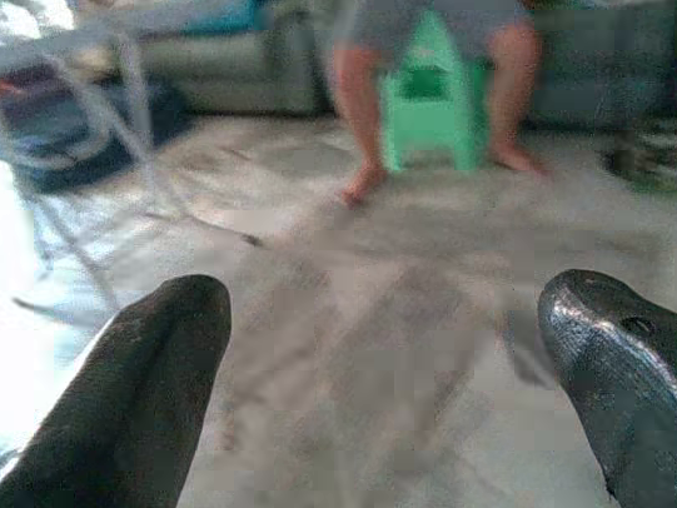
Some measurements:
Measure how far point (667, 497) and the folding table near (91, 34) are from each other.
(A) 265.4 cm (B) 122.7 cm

(B) 122.7 cm

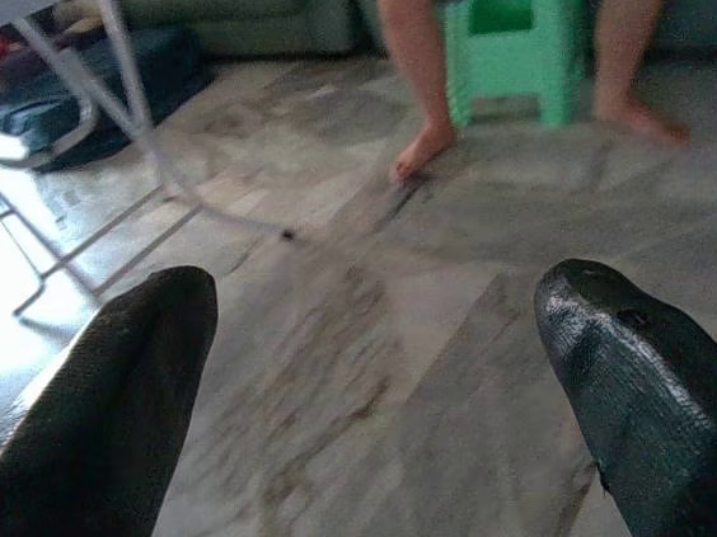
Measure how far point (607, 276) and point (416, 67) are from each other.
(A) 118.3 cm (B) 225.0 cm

(A) 118.3 cm

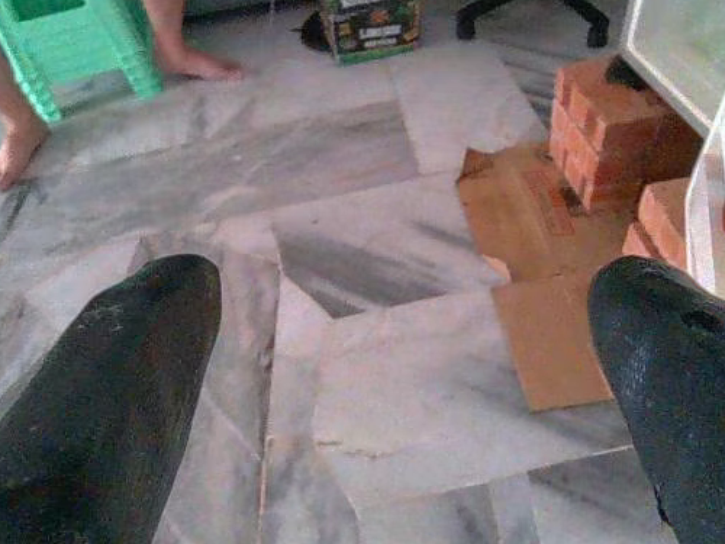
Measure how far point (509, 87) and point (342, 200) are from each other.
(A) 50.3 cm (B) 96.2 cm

(A) 50.3 cm

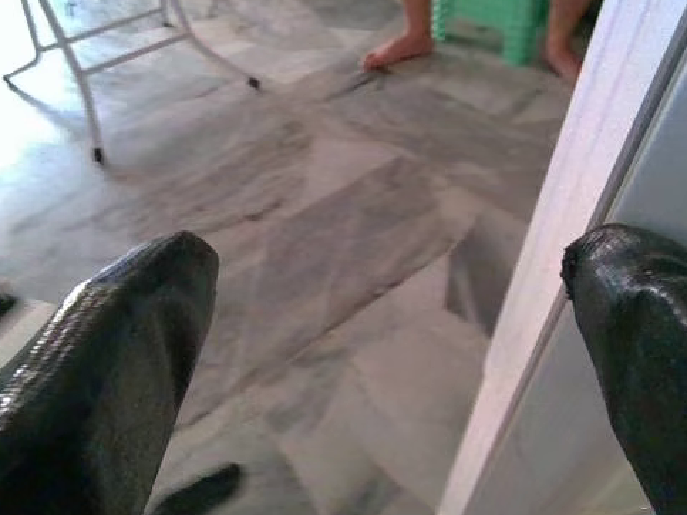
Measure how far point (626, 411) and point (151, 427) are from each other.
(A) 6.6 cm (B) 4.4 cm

(A) 6.6 cm

